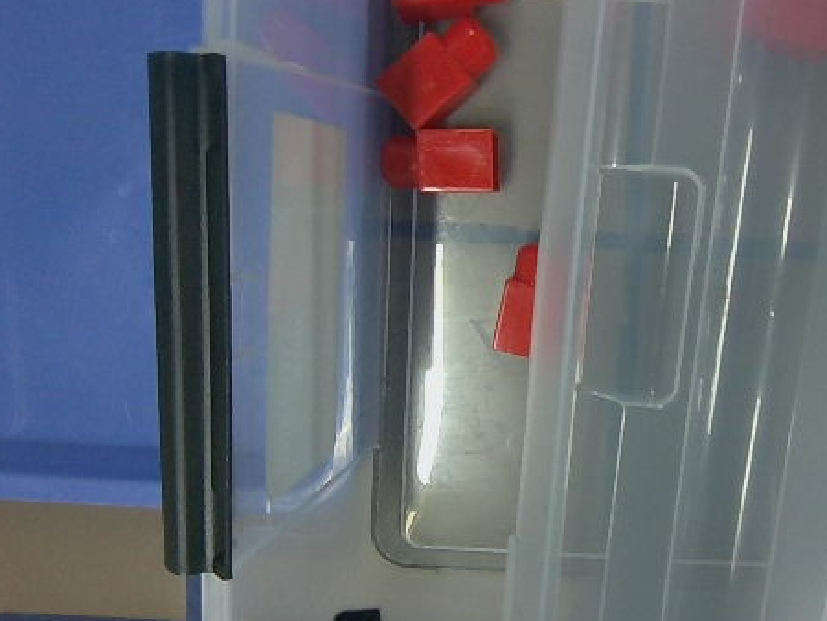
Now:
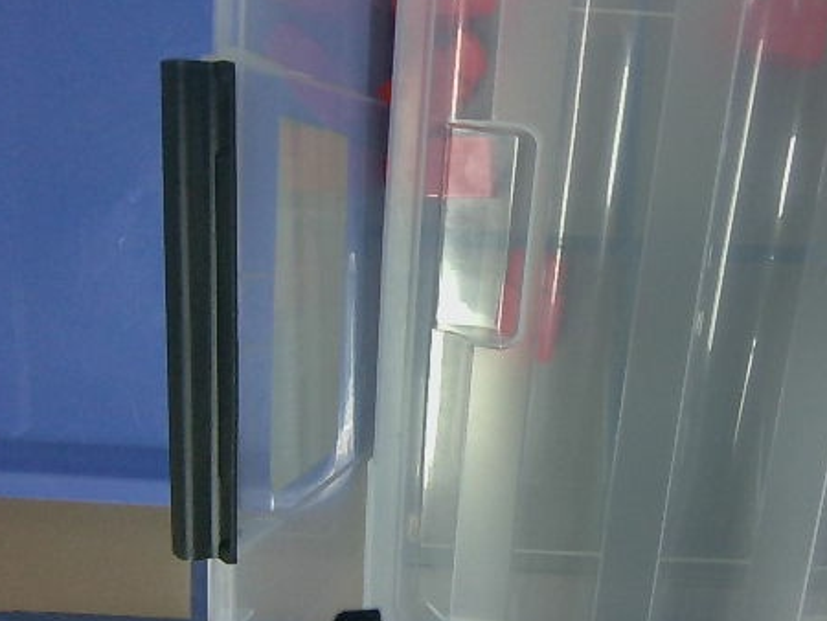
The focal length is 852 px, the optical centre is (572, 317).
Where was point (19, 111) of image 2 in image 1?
[4, 101]
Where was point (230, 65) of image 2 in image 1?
[221, 57]
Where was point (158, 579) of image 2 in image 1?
[154, 580]
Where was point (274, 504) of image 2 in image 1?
[271, 508]
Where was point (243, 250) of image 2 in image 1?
[236, 252]
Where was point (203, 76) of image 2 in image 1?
[192, 69]
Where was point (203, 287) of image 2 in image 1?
[194, 291]
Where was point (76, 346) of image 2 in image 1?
[66, 343]
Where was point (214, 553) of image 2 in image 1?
[208, 568]
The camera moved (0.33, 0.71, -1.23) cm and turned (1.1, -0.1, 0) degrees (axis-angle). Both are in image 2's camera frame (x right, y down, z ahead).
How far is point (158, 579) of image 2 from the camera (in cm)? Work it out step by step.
In image 1: (154, 580)
Lens distortion: small
Without the rotation = (154, 580) rotated by (-1.1, 0.1, 0) degrees = (153, 598)
Parallax in y = 598 - 579 = 19 px
Pixels from centre = 598 - 317 = 281 px
Depth = (focal length * move down - pixels from centre * move ahead) / parallax = (852 * 0.71 - 281 * (-1.23)) / 19 = (604.92 - (-345.63)) / 19 = 950.55 / 19 = 50.0 cm
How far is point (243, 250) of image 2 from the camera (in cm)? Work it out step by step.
In image 1: (236, 252)
Lens distortion: small
Without the rotation = (236, 252) rotated by (-1.1, 0.1, 0) degrees = (238, 268)
Parallax in y = 268 - 250 = 18 px
Pixels from centre = 268 - 317 = -49 px
Depth = (focal length * move down - pixels from centre * move ahead) / parallax = (852 * 0.71 - (-49) * (-1.23)) / 18 = (604.92 - 60.27) / 18 = 544.65 / 18 = 30.3 cm
